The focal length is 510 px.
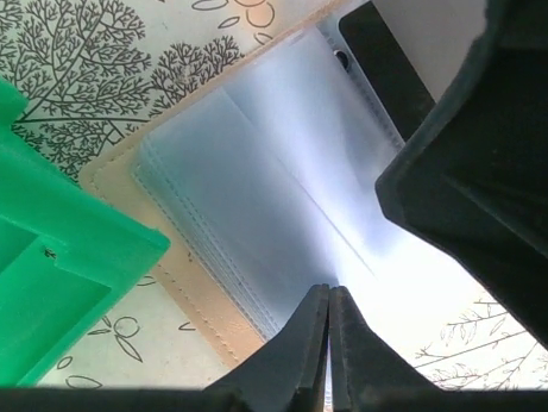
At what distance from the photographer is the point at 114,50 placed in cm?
15.1

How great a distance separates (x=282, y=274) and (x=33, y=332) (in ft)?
0.216

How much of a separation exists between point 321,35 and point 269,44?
1.6cm

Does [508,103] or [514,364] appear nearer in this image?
[508,103]

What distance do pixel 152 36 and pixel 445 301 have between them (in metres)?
0.120

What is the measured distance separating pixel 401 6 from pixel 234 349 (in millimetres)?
113

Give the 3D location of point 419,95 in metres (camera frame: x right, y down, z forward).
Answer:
(0.043, -0.032, 0.149)

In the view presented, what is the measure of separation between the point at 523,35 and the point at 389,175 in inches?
2.48

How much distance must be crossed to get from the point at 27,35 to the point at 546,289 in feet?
0.477

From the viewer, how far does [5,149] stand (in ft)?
0.293

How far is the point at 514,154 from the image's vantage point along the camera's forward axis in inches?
3.20

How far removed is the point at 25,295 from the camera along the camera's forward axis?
0.368ft

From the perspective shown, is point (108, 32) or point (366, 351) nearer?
point (366, 351)

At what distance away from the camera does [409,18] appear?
0.486 ft

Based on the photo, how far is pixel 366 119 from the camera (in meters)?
0.150

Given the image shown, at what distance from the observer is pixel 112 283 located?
0.119m

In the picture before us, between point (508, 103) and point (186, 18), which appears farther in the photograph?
point (186, 18)

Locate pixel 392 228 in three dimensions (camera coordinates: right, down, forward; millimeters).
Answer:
(37, 7, 155)

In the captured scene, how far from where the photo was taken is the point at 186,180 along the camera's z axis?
149 mm

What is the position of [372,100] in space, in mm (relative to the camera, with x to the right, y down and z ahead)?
(29, -31, 150)

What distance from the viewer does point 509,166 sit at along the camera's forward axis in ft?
0.276
